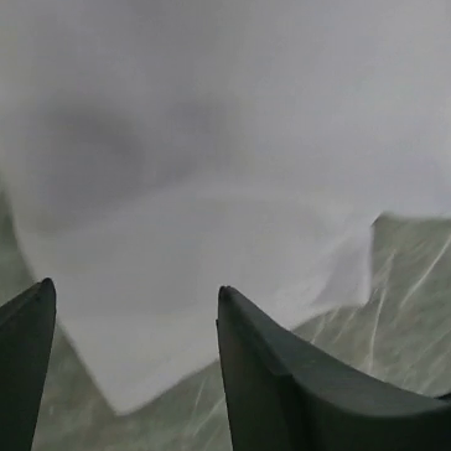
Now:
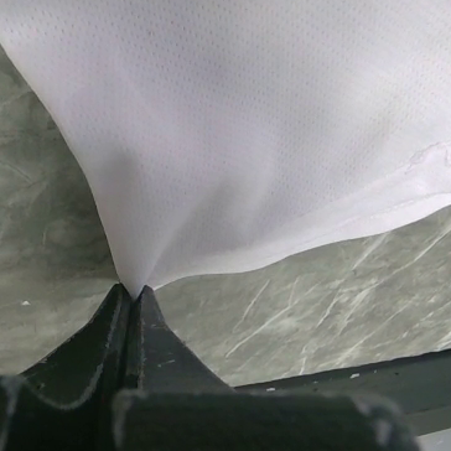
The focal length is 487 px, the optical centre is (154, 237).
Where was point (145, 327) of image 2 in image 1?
on the gripper
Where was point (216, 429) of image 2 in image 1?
on the gripper
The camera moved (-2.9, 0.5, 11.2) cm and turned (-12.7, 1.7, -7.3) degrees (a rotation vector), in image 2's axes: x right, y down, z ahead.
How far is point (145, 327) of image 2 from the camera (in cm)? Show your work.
Match in image 1: it moves with the camera, so can't triangulate
Depth by eye ≈ 10.5 cm
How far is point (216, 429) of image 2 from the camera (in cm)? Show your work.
Match in image 1: it moves with the camera, so can't triangulate
Depth by eye ≈ 3.2 cm
